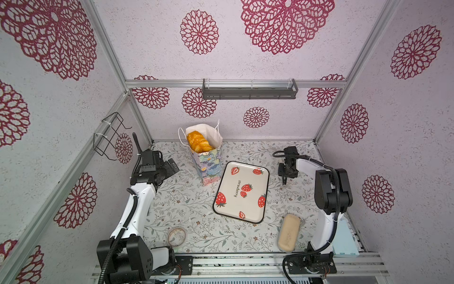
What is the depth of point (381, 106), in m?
0.775
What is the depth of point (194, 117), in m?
1.137
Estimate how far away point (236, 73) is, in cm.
92.3
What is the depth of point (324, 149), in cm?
124.1
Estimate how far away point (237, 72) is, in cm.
91.5
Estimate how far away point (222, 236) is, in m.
0.841
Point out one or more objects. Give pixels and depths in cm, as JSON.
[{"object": "clear tape roll", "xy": [177, 235], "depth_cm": 84.3}, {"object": "beige oblong bread loaf", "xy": [290, 226], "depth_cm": 83.8}]
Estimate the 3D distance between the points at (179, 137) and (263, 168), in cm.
54.6
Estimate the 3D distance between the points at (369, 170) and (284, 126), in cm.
53.9
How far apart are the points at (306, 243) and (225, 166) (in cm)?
57.4
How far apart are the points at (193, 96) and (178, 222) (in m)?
0.698
